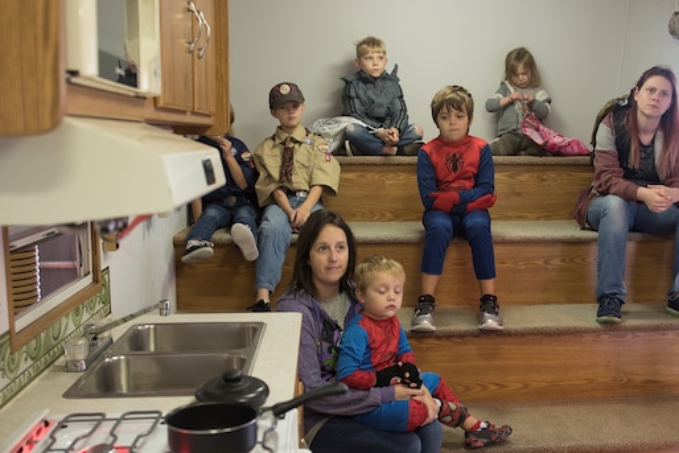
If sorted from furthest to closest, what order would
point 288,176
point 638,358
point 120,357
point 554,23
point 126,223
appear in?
point 554,23 → point 288,176 → point 638,358 → point 120,357 → point 126,223

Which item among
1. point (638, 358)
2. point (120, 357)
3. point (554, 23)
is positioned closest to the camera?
point (120, 357)

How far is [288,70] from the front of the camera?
4.39 metres

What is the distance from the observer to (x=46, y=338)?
1.60 metres

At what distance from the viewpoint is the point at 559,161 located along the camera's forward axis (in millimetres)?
3435

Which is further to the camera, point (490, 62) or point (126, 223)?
point (490, 62)

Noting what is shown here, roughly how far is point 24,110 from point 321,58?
3.74 meters

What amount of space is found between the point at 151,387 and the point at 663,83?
2.29 metres

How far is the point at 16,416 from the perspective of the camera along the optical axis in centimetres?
135

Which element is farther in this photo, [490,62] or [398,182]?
[490,62]

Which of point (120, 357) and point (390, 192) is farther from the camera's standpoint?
point (390, 192)

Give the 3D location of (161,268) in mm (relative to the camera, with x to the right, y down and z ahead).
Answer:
(-655, 158, 2716)

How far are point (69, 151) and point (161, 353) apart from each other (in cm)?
98

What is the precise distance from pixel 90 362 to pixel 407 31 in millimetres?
3279

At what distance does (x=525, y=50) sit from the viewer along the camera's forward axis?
166 inches

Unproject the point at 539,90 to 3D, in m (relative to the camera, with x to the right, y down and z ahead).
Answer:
(1.19, -0.81, 4.19)

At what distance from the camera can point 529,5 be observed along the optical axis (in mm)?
4339

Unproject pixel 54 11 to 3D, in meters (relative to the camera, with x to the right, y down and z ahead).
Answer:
(-0.28, -0.22, 0.75)

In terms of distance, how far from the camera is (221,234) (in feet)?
9.96

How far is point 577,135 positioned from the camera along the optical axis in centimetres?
448

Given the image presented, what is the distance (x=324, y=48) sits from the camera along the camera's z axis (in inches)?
172

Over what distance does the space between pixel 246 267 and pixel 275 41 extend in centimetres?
187

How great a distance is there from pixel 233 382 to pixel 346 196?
7.32 ft
